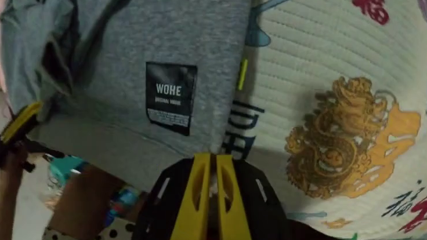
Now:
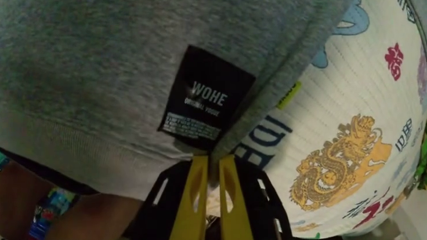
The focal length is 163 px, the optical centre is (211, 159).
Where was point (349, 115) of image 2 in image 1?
[327, 81]
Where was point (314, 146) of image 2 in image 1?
[294, 122]
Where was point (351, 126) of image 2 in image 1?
[335, 93]
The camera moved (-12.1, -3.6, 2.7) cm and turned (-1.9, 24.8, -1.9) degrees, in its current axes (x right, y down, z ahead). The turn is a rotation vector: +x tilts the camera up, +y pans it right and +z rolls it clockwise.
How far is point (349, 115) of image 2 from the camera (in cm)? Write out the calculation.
In image 1: (327, 81)
Lens distortion: too large to triangulate
Depth ≈ 17.0 cm
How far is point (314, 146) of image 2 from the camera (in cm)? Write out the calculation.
In image 1: (294, 122)
Lens distortion: too large to triangulate
Depth ≈ 19.9 cm
